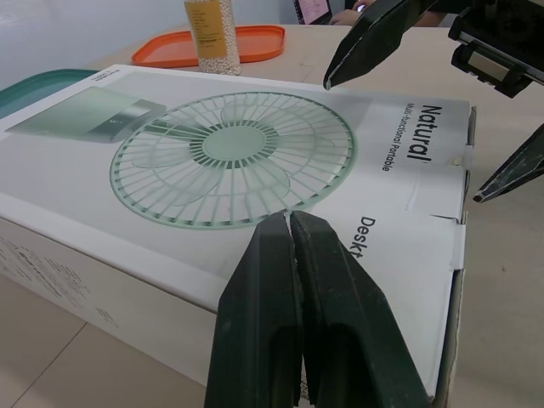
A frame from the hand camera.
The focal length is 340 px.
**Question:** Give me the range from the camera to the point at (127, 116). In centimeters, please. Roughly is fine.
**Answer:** 19

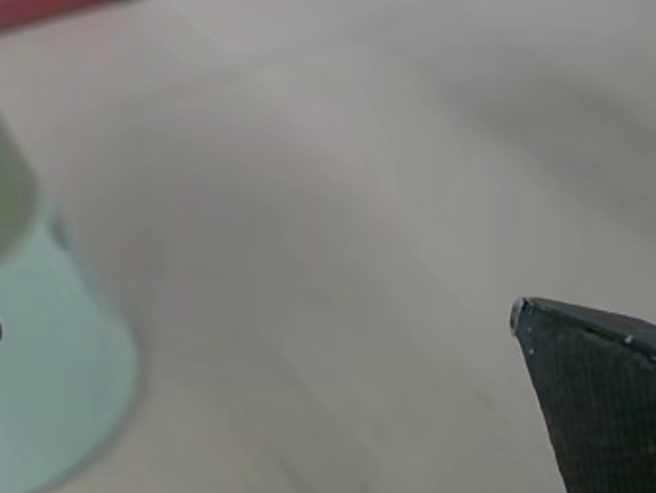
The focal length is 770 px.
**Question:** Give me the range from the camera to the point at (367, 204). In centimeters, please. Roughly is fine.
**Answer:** 28

